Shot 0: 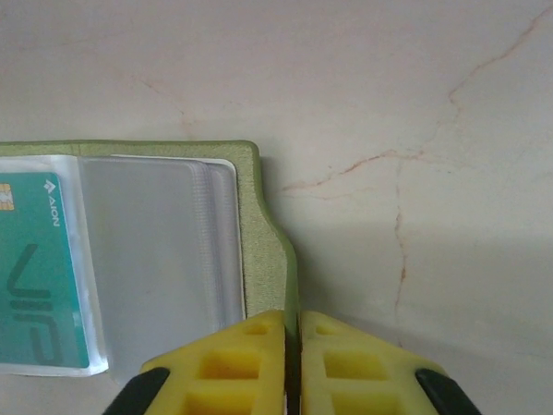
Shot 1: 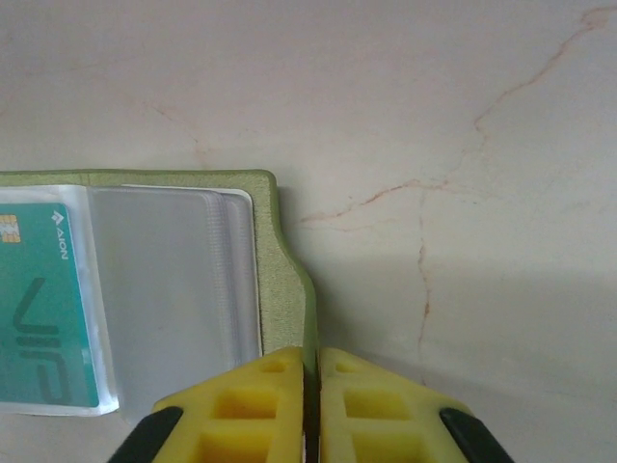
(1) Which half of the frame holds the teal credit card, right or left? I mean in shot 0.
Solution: Left
